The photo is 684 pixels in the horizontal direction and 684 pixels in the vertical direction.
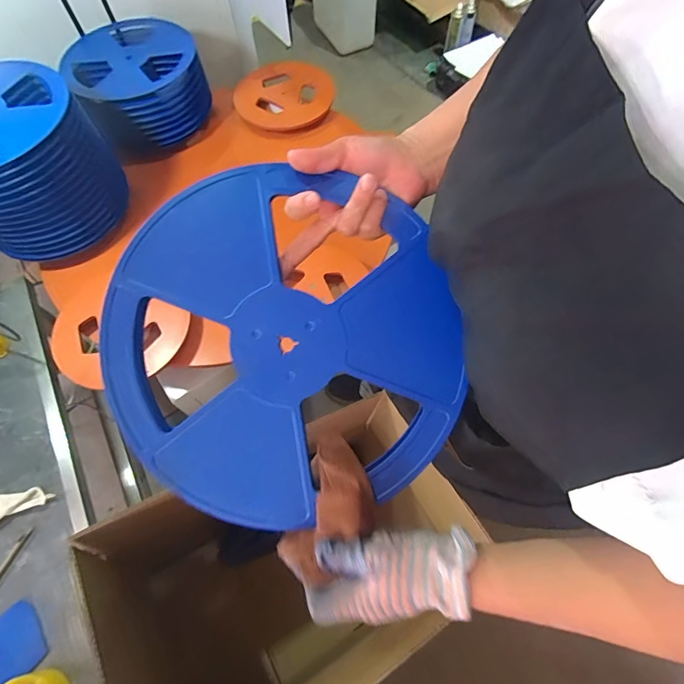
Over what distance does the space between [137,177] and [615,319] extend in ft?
3.735

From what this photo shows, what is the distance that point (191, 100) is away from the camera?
1.012m

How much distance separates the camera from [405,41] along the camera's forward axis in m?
2.033

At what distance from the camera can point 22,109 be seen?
2.484 feet

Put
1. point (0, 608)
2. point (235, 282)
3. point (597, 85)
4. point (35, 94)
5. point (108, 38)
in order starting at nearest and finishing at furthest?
1. point (597, 85)
2. point (235, 282)
3. point (0, 608)
4. point (35, 94)
5. point (108, 38)

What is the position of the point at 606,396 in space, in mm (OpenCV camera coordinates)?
(129, 27, 202)

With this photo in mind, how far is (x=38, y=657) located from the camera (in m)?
0.670

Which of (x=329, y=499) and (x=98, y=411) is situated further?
(x=98, y=411)

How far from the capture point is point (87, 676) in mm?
667

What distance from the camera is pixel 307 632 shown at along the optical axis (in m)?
0.971

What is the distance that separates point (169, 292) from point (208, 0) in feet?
4.815

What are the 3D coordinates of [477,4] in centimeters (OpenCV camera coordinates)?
(61.1, -151.9, 186.0)

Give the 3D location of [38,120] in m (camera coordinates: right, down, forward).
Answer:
(-0.567, -0.413, 0.772)

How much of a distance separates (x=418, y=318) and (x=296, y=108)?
0.977 m

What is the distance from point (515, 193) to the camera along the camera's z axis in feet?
0.722

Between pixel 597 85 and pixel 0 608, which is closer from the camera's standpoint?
pixel 597 85

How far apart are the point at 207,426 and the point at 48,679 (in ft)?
2.071

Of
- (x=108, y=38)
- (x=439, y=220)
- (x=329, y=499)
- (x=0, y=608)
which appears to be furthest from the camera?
(x=108, y=38)

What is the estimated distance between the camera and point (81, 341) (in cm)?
82.9

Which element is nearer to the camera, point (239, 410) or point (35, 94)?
point (239, 410)

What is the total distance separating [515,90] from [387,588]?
1.104ft

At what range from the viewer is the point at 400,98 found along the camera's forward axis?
1.878m

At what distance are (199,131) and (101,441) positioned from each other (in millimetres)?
887
